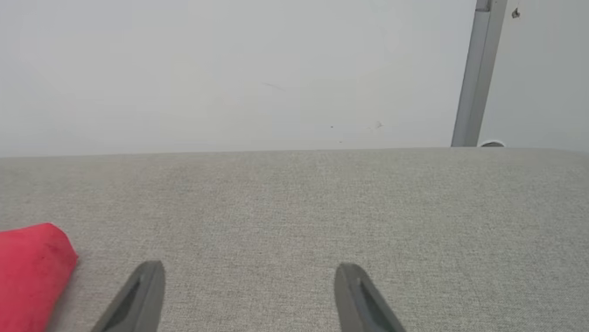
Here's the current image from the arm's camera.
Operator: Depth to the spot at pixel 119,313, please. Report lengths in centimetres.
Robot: Roughly 8.5 cm.
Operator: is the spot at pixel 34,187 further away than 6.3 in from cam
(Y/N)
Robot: Y.
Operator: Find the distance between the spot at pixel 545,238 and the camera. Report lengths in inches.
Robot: Roughly 11.9 in.
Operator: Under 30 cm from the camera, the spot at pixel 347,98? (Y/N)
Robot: N.
